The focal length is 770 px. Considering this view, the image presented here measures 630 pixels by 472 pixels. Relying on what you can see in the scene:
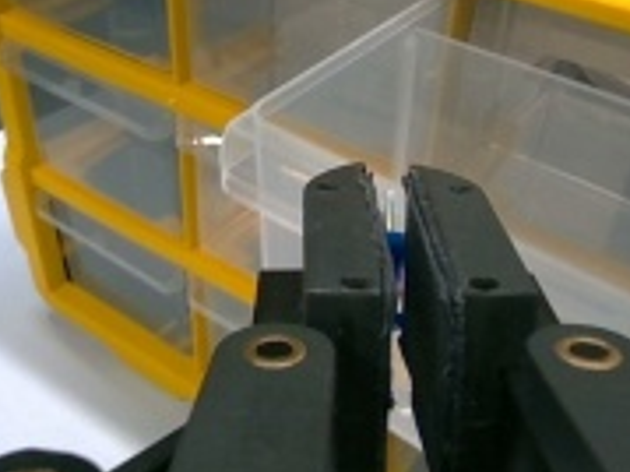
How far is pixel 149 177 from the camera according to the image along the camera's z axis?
0.381 metres

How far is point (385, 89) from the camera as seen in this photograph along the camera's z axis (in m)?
0.213

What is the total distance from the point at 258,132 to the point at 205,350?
292 millimetres

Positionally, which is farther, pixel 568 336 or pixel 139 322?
pixel 139 322

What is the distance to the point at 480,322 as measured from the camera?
0.079 meters

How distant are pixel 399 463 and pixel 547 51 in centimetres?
23.0

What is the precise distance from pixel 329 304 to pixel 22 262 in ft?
1.696

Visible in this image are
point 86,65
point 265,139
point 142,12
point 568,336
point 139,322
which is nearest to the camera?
point 568,336

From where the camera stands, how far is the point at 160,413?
45.7cm

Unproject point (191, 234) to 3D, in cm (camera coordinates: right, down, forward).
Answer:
(-6.1, -0.1, 38.1)

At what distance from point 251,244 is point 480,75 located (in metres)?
0.184

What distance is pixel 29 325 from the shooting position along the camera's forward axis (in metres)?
0.505

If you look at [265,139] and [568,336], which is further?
[265,139]

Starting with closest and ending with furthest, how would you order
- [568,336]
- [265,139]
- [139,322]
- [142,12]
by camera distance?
[568,336], [265,139], [142,12], [139,322]

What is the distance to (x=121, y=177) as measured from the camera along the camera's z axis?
39.7cm

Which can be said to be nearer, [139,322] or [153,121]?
[153,121]

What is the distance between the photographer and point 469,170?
0.223 metres

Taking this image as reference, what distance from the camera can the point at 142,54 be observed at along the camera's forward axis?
338 millimetres

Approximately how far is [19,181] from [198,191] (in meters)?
0.141

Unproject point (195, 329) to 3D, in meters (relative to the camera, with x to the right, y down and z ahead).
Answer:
(-0.065, 0.050, 0.423)

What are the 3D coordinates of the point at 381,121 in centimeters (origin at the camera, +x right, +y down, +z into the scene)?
(1.9, -3.3, 21.9)

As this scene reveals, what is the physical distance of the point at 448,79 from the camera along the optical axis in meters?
0.211

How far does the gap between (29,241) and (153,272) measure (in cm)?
11.1
